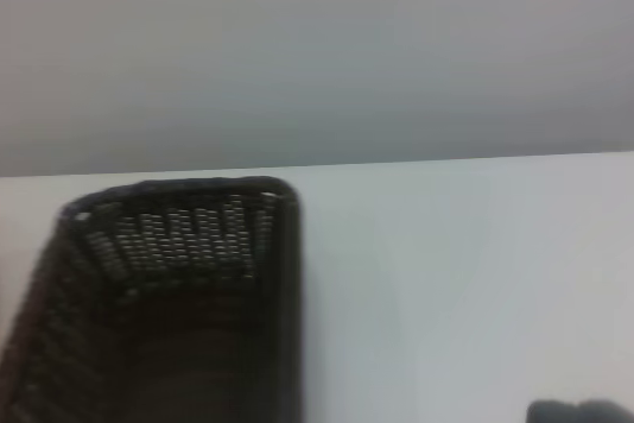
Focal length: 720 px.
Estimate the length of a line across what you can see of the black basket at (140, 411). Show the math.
True size ≈ 19.8 cm
Opposite edges: (2, 357), (299, 357)
Apparent size = 299 - 2 = 297 px
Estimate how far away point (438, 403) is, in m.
0.53
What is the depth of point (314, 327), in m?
0.60
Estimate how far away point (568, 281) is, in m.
0.60
